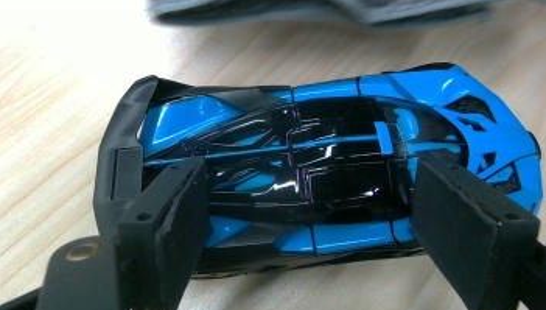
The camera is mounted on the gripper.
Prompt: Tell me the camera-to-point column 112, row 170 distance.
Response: 0.105 m

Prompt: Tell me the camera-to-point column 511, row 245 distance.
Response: 0.061 m

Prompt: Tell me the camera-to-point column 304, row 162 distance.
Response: 0.102 m

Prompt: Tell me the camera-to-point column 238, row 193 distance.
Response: 0.104 m

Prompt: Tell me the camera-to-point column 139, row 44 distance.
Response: 0.168 m

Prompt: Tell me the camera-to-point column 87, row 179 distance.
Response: 0.139 m

